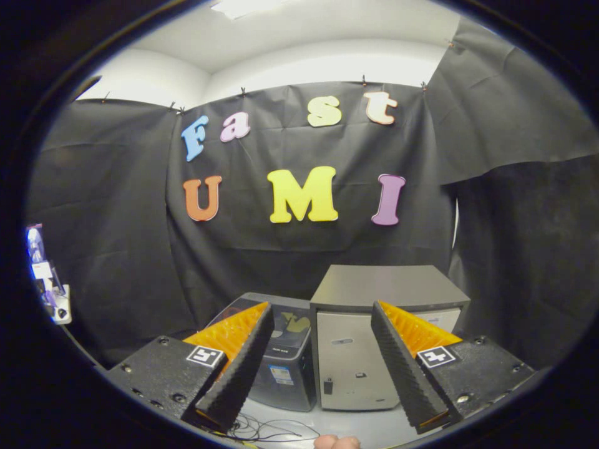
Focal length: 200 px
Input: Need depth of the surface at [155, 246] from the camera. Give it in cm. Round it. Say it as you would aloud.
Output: sixty centimetres
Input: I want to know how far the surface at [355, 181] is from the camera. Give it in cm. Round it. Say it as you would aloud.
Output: forty-four centimetres
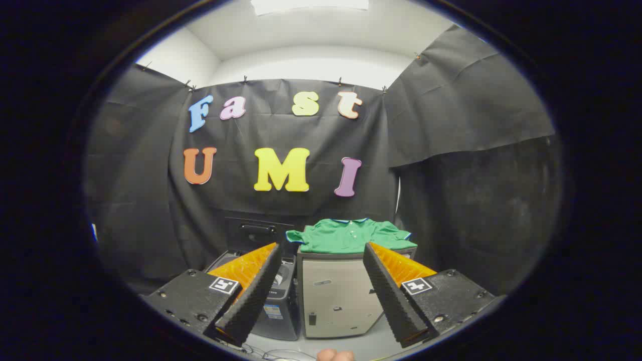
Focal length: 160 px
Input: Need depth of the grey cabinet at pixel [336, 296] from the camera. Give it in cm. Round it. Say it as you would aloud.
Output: forty-one centimetres
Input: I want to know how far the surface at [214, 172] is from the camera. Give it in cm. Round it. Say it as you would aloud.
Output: ninety-six centimetres
